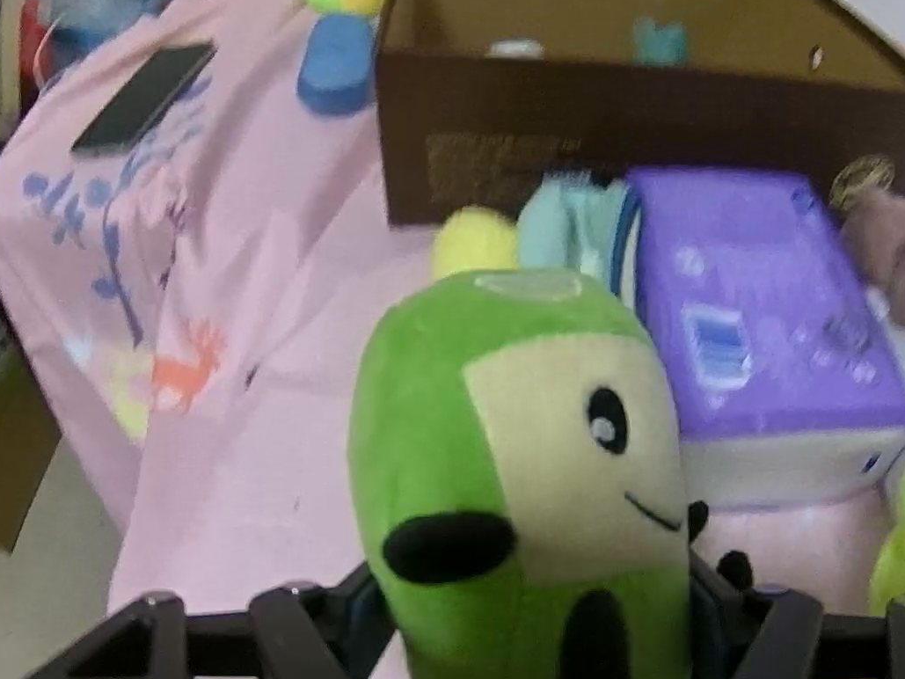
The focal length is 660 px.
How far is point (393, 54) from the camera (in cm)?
27.3
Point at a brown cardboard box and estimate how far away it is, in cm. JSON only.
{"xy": [787, 81], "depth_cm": 27.5}
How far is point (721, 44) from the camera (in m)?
0.44
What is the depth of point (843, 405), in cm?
21.8
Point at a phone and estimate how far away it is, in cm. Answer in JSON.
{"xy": [171, 69], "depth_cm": 48.4}
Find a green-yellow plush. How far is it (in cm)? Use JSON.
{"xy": [514, 422], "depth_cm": 10.9}
